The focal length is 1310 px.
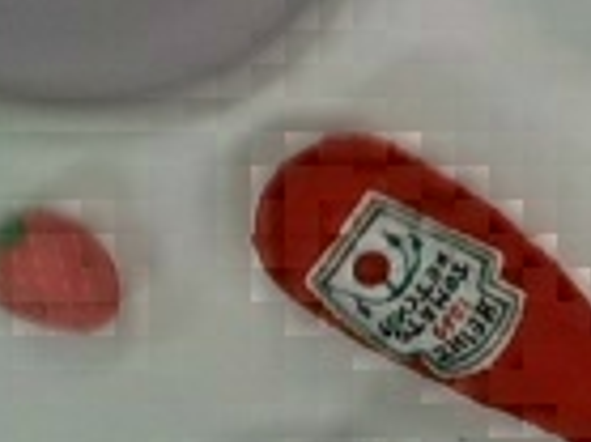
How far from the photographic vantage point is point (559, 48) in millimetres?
545

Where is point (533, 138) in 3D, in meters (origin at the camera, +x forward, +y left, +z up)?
(0.542, -0.099, 0.035)

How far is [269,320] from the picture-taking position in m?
0.545

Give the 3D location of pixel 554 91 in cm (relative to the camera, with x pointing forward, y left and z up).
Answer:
(54.4, -10.8, 5.5)

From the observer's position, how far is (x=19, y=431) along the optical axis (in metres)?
0.554

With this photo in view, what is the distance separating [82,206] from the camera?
1.801ft

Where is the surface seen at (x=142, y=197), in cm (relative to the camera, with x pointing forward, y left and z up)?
(54.6, 6.1, 0.9)

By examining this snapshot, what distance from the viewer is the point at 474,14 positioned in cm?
54.8

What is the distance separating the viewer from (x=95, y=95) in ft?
1.771

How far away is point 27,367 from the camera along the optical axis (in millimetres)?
555

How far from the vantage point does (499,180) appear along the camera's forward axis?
0.540 meters

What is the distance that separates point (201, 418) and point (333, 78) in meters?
0.151

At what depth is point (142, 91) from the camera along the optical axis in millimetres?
539
